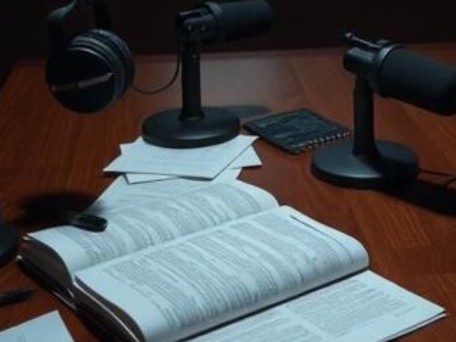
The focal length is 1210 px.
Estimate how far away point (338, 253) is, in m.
0.836
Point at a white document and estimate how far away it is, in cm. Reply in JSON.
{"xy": [299, 336], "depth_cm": 76.4}
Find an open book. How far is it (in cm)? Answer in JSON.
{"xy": [222, 288], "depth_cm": 78.8}
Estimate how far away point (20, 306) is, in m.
0.808
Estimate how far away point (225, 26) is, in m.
1.108
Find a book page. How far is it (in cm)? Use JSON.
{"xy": [216, 276], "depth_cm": 80.0}
